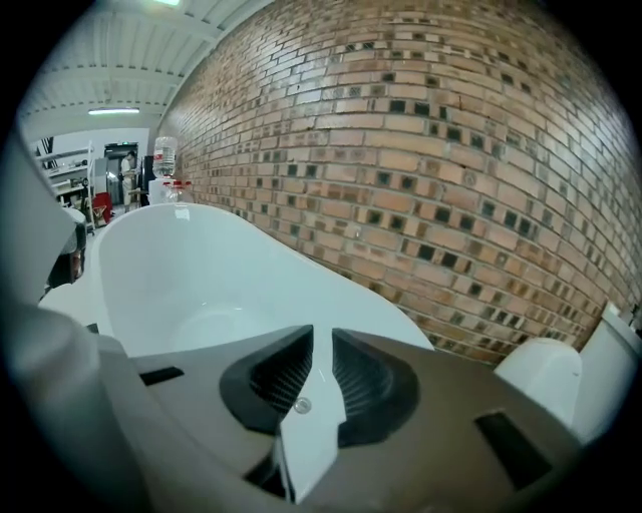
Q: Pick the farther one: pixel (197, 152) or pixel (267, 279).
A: It would be pixel (197, 152).
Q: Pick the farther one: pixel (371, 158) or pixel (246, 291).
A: It would be pixel (246, 291).
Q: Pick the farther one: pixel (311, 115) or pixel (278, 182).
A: It would be pixel (278, 182).
